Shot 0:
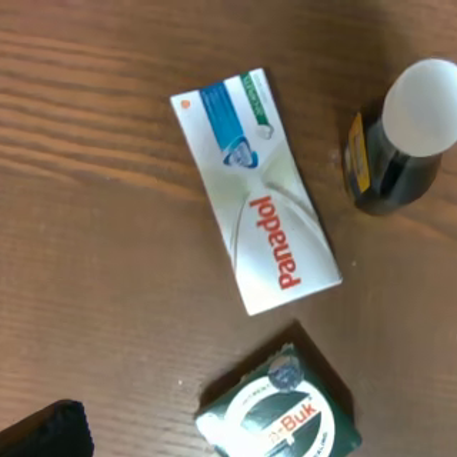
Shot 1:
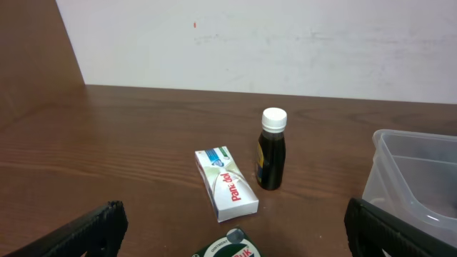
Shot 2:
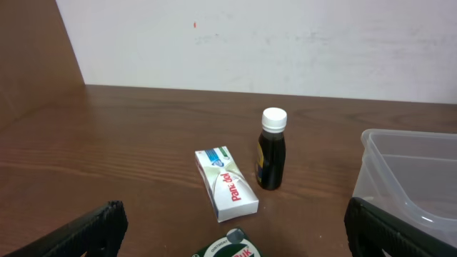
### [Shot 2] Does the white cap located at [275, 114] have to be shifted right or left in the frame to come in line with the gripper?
Left.

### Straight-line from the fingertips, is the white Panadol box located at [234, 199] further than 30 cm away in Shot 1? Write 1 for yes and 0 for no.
0

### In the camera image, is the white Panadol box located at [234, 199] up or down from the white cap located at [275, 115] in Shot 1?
Down.

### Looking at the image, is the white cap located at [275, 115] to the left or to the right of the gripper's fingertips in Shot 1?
Right.

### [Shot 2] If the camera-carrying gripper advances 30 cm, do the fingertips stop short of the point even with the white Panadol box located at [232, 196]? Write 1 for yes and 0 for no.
0

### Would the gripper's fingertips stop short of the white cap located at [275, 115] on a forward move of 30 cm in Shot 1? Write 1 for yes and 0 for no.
0

